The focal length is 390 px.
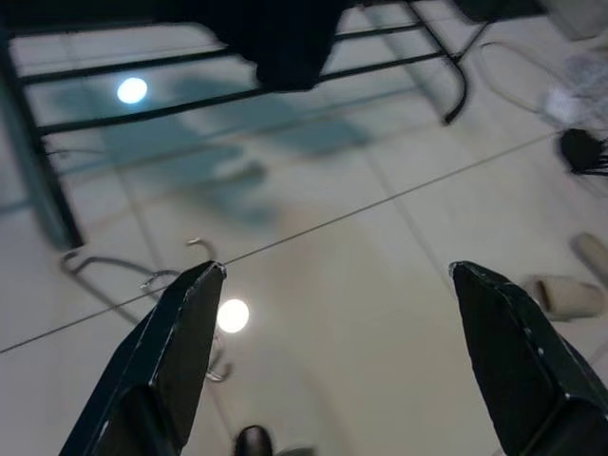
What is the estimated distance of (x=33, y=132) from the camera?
1.872 ft

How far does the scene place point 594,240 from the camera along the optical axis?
110.8 centimetres

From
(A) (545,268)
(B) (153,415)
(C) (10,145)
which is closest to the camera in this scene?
(B) (153,415)

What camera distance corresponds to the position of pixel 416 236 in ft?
3.011

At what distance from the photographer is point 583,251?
1.088m

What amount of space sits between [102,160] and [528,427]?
84.8 cm

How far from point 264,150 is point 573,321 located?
872mm

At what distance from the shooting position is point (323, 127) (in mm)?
968

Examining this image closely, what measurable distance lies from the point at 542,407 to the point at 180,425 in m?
0.069

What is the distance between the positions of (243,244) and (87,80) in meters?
0.490

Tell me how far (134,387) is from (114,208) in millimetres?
742

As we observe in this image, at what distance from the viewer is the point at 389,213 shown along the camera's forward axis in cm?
91.7

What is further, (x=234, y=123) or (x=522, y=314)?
(x=234, y=123)

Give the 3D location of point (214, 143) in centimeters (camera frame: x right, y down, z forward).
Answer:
(-21.0, -18.5, 86.8)

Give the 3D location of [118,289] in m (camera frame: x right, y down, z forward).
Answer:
(-0.323, 0.107, 0.656)

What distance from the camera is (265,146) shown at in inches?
35.34

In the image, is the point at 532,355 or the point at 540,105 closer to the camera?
the point at 532,355

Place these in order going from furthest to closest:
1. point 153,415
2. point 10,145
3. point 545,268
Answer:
1. point 545,268
2. point 10,145
3. point 153,415

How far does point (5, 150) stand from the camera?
2.282ft

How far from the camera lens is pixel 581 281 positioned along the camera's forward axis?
3.344 feet

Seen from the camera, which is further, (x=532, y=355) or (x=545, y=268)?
(x=545, y=268)

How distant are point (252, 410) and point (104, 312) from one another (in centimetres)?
29.8

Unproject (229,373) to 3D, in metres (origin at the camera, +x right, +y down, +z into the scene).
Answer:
(-0.136, 0.256, 0.667)
